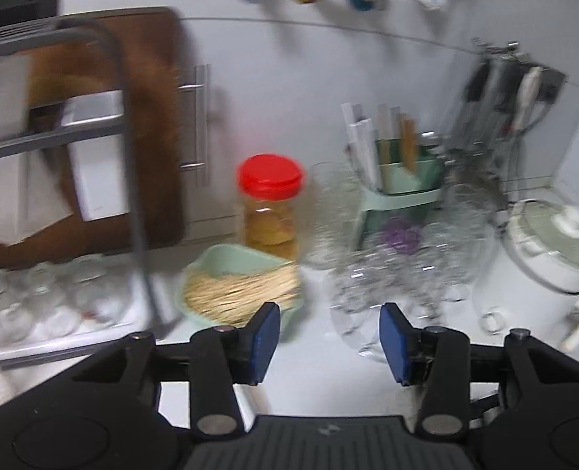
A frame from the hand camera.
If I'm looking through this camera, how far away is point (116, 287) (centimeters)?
50.2 centimeters.
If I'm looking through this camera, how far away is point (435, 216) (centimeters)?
59.3 centimeters.
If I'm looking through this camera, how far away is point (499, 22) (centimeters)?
54.4 centimeters.
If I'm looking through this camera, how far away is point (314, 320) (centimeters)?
52.8 centimeters.
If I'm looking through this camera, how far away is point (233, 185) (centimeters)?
57.6 centimeters.
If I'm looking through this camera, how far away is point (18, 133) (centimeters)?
25.1 centimeters.
